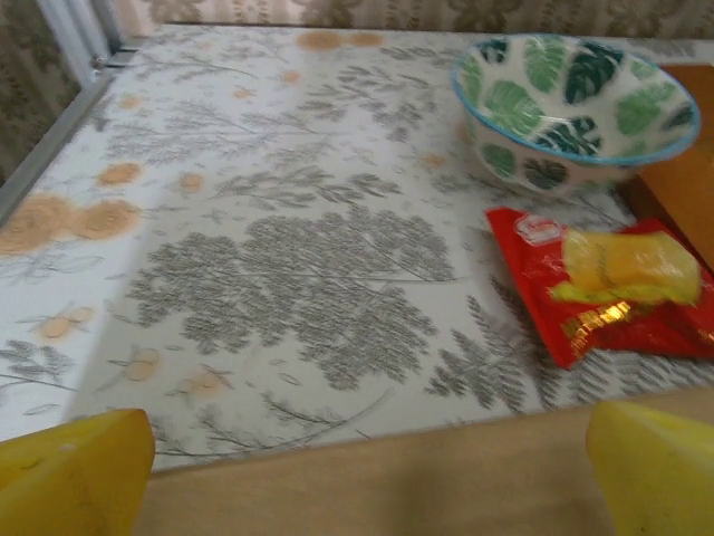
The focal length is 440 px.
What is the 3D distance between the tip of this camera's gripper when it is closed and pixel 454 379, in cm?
9.5

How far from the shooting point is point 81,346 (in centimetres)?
18.7

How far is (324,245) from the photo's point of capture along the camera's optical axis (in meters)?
0.226

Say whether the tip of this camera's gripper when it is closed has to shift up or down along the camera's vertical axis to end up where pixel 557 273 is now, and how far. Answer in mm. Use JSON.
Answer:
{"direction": "up", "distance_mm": 32}

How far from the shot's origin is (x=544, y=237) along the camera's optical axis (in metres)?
0.199

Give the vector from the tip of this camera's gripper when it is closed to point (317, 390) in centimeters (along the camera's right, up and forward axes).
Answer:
(-1.9, -1.5, 8.3)

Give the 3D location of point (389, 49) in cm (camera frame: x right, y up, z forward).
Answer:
(2.5, 18.6, 36.7)

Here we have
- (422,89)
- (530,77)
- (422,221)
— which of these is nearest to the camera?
(422,221)

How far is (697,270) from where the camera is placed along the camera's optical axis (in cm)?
19.1

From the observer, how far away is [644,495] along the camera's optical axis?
0.248ft

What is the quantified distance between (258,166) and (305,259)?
0.268 ft

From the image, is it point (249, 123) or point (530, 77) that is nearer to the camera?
point (530, 77)

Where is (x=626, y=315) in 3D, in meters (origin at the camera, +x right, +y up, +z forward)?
(0.108, -0.019, 0.176)

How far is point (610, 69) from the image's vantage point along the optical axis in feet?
0.827

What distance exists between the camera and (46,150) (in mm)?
277

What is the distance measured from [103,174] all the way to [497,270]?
0.768ft

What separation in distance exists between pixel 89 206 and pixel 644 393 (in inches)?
11.43

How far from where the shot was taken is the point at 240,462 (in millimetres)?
155

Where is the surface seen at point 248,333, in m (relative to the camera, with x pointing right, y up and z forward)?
(-0.050, -0.029, 0.193)

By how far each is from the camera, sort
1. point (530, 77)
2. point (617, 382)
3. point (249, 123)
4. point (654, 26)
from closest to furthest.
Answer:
point (617, 382)
point (530, 77)
point (249, 123)
point (654, 26)

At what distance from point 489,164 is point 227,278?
0.488 ft

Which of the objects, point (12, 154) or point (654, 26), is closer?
point (12, 154)

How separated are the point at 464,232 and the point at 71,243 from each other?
8.13 inches

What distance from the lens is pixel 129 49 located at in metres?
0.388

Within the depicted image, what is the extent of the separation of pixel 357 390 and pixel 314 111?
0.208 meters

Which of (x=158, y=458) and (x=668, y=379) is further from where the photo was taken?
(x=668, y=379)

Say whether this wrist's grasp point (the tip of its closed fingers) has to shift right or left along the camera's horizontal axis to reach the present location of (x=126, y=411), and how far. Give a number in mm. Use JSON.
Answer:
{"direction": "left", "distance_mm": 49}
